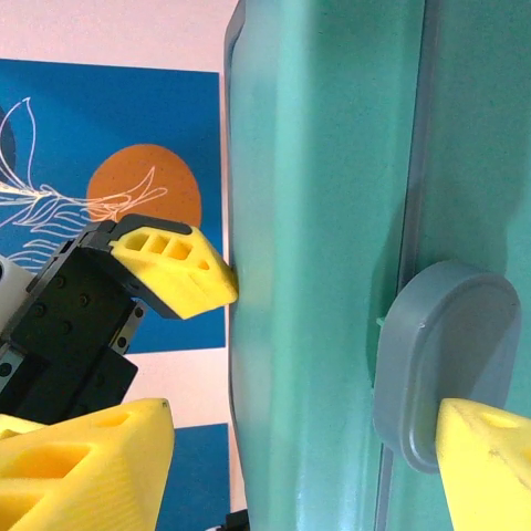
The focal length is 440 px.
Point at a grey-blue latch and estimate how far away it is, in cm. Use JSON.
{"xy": [449, 336], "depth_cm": 8.8}
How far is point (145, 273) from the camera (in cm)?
21.2
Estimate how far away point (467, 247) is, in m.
0.10
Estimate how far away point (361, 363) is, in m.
0.10
